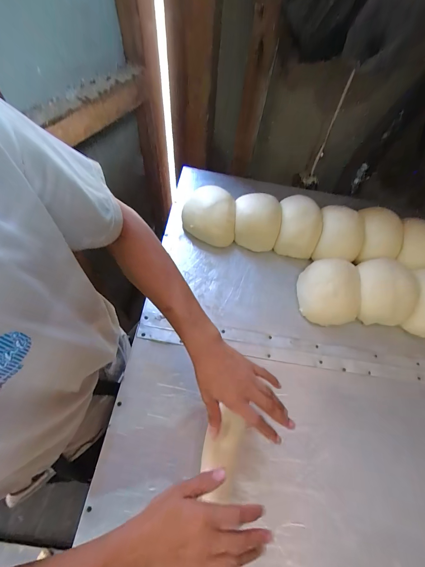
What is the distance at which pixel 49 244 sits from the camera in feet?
0.799

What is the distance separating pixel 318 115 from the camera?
610 mm

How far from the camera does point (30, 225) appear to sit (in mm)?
222

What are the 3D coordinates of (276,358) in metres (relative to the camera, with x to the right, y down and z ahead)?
(0.122, 0.143, 0.495)

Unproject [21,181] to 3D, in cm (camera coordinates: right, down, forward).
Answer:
(-15.4, -8.2, 21.1)

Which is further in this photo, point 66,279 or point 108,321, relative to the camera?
point 108,321

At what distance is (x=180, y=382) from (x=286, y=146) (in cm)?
71.7

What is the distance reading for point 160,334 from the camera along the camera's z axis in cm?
49.0

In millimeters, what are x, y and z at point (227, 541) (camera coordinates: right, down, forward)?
(16, 285, 289)

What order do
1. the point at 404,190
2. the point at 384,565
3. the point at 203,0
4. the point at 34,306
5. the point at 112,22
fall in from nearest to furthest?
the point at 34,306
the point at 203,0
the point at 384,565
the point at 112,22
the point at 404,190

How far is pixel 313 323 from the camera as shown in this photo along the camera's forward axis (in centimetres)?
52.7

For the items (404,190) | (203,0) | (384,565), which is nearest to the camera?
(203,0)

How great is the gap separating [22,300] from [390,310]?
60.0 cm

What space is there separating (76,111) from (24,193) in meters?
0.348

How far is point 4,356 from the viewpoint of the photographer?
0.683 feet

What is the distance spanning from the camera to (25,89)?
1.411 ft

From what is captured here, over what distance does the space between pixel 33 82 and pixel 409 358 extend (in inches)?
32.99

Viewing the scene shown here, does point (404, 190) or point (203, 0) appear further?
point (404, 190)

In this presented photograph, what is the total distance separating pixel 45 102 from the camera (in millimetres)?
460

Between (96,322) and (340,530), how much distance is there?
469mm

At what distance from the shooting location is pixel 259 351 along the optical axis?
19.61 inches

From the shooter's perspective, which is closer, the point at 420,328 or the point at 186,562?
the point at 186,562

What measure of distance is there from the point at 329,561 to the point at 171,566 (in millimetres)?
255
